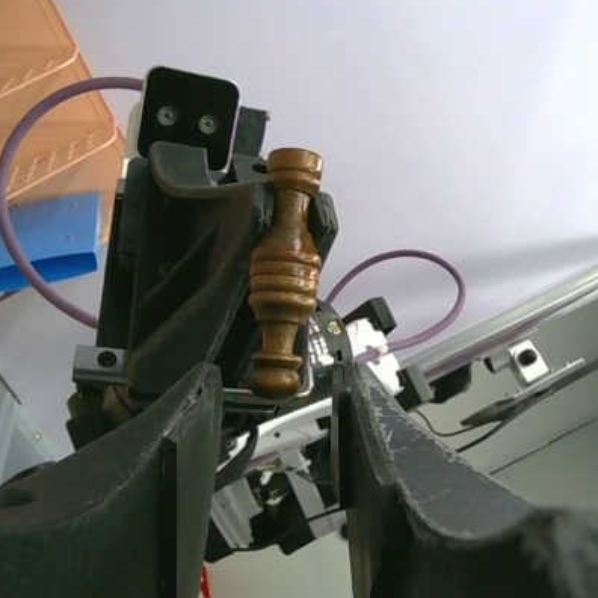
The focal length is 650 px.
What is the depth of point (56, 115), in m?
0.665
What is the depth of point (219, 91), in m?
0.285
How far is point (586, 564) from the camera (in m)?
0.031
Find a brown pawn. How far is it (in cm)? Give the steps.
Pixel: (284, 255)
Opposite edges: (269, 397), (300, 150)
Apparent size = √((300 - 269)² + (397 - 150)²) = 249 px
Actual size ≈ 5.7 cm
Distance = focal length × actual size / apparent size = 650 × 5.7 / 249 = 14.9 cm
